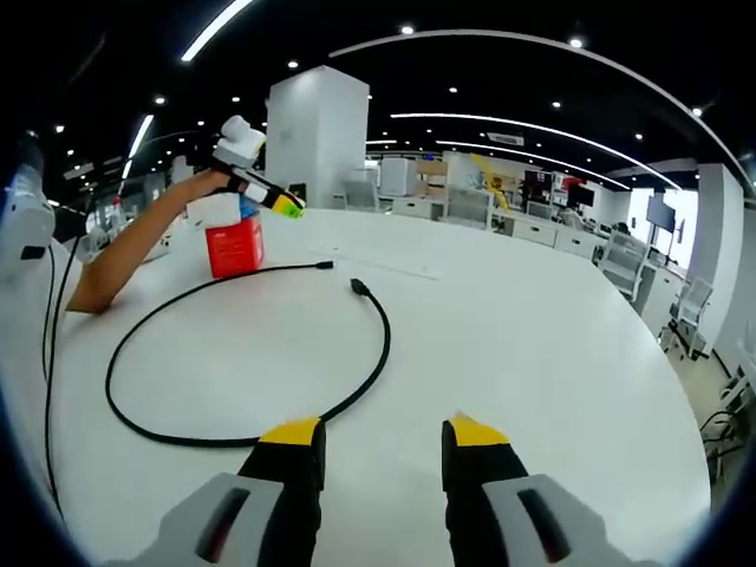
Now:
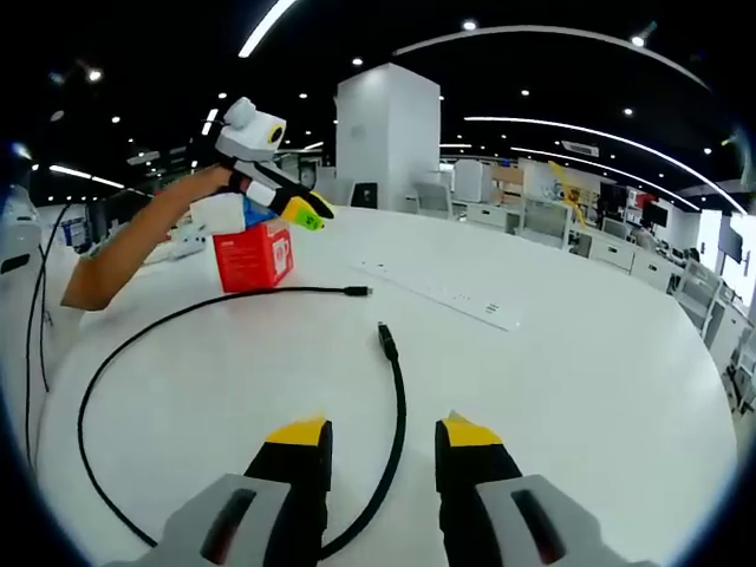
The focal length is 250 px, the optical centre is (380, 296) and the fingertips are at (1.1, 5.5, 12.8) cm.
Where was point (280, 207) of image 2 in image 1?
[271, 202]
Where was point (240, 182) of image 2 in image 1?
[238, 184]
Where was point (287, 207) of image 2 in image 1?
[276, 202]
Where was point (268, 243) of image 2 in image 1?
[253, 234]
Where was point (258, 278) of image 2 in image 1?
[243, 263]
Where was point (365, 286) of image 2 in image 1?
[331, 261]
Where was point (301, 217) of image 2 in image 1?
[286, 210]
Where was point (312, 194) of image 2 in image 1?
[287, 192]
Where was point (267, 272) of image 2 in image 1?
[252, 257]
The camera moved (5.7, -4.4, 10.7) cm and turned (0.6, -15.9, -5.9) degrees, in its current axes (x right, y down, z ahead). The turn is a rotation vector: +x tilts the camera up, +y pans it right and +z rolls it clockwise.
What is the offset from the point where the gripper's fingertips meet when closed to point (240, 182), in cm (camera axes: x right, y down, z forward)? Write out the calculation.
Match in image 1: (238, 184)
Lens distortion: large, but it mostly cancels out here
Corrected for the turn = (238, 184) rotated by (-0.6, 15.9, 5.9) degrees = (330, 189)
Parallax in x = 330 - 240 = 90 px
Pixels from centre = 330 - 380 = -50 px
Depth = (focal length * move right - pixels from centre * move ahead) / parallax = (250 * 5.7 - (-50) * 10.7) / 90 = (1425 - (-535)) / 90 = 1960 / 90 = 21.8 cm
Right of the camera: about -15.1 cm
Down from the camera: about -12.3 cm
From the fingertips = (right, down, depth) - fingertips = (-15.1, -12.3, 21.8) - (1.1, 5.5, 12.8) = (-16.2, -17.8, 9.0) cm
Between the fingers? no
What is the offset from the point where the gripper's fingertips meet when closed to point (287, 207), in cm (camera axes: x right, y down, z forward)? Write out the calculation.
Match in image 1: (276, 202)
Lens distortion: too large to triangulate
Depth by eye: about 24.5 cm
Right of the camera: about -10.0 cm
Down from the camera: about -9.7 cm
From the fingertips = (right, down, depth) - fingertips = (-10.0, -9.7, 24.5) - (1.1, 5.5, 12.8) = (-11.1, -15.2, 11.7) cm
Between the fingers? no
